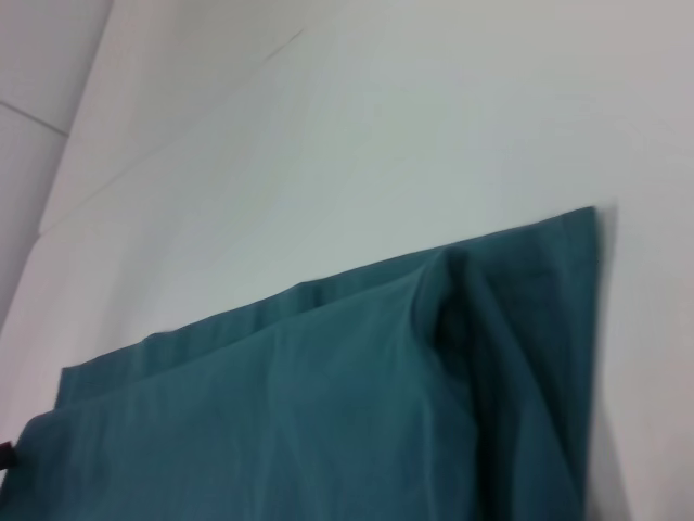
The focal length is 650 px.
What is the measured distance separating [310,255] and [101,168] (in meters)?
0.53

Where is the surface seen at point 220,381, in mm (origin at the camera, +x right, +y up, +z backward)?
(-78, -69, -388)

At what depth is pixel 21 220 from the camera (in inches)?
38.98

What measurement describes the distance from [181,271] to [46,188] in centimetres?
61.1

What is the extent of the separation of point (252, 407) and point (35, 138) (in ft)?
2.79

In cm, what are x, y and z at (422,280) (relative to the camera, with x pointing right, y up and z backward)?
(2.9, -0.7, -27.9)

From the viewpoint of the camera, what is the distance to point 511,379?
0.816 ft

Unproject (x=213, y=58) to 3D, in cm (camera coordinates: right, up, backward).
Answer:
(-14.3, 21.1, -67.7)

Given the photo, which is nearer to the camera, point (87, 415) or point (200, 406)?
point (200, 406)

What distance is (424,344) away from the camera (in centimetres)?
27.1

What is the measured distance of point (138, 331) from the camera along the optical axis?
54.9cm

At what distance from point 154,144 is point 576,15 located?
1.670 feet

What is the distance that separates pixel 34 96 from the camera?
1.04m

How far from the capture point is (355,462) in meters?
0.28

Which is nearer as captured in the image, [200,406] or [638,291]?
[638,291]

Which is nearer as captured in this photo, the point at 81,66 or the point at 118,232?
the point at 118,232

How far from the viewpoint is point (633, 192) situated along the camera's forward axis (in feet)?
0.82

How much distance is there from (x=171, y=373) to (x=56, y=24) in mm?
888

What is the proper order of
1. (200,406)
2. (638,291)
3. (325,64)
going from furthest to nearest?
(325,64), (200,406), (638,291)

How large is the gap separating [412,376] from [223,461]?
0.14 metres

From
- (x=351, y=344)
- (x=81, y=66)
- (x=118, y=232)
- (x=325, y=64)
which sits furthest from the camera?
(x=81, y=66)

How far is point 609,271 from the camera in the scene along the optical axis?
0.24 meters

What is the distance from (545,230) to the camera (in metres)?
0.27
